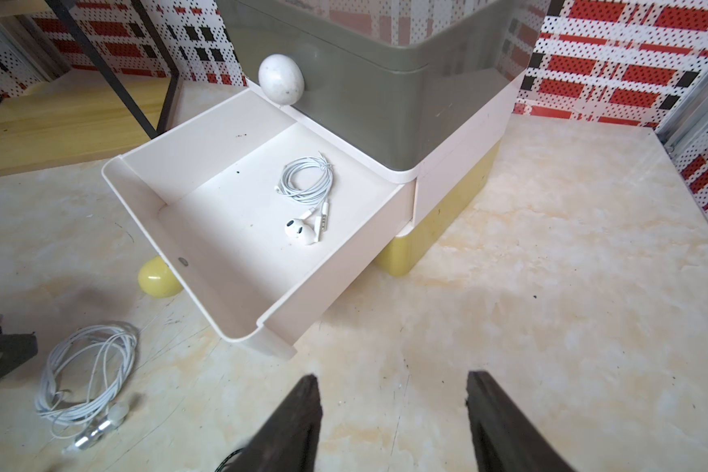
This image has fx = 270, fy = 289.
Question: gripper close to the yellow knob @ [158, 281]: should it move right or left to back off?
Answer: right

Question: Along the image's horizontal axis, which side of the white knob @ [282, 82] do the jaws fall on?
Answer: right

Question: Does the white knob @ [282, 82] need to move down or up in the image so that it reaches the yellow knob @ [158, 281]?
Answer: down

